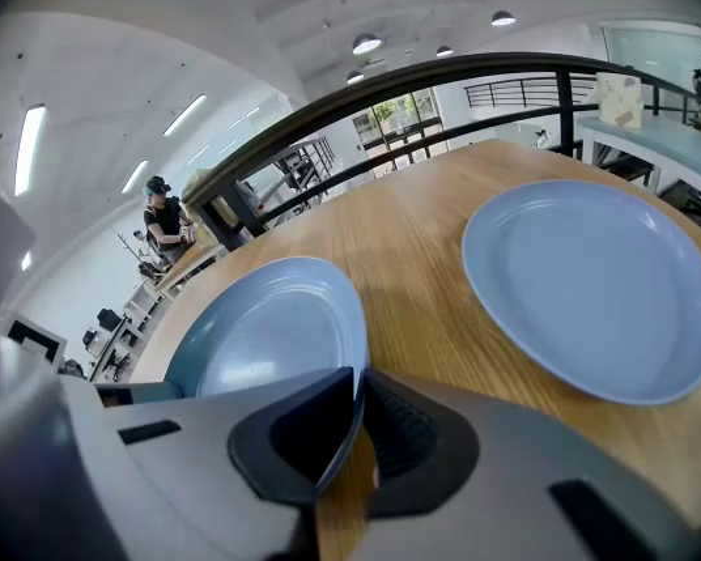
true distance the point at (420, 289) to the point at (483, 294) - 0.072 m
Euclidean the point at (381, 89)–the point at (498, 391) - 0.672 m
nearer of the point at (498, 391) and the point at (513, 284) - The point at (498, 391)
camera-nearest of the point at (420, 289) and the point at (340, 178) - The point at (420, 289)
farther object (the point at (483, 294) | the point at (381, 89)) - The point at (381, 89)
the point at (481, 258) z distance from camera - 0.149 m
